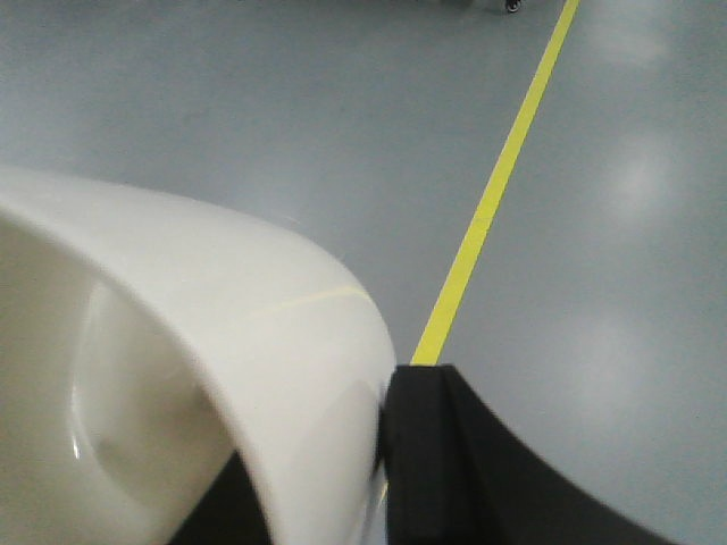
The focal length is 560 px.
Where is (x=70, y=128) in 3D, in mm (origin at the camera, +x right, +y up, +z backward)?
(-995, 427, -1908)

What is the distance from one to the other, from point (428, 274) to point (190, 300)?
4.565 ft

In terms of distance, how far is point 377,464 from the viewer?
0.111m

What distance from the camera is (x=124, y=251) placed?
0.087m

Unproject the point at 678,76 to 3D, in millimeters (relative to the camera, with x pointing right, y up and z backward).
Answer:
(1153, 659, -2089)

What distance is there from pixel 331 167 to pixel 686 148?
1137 mm

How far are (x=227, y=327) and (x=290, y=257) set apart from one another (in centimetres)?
3.9

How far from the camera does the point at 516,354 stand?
131.4 cm

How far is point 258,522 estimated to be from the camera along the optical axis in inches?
3.05

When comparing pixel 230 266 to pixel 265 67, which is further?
pixel 265 67

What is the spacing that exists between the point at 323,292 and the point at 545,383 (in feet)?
4.066

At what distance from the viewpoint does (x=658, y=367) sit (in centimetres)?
128.6

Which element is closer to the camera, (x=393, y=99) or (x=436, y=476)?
(x=436, y=476)

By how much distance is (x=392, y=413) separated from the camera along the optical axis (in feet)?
0.343

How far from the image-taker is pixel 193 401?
0.535 feet

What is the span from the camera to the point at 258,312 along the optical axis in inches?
3.88
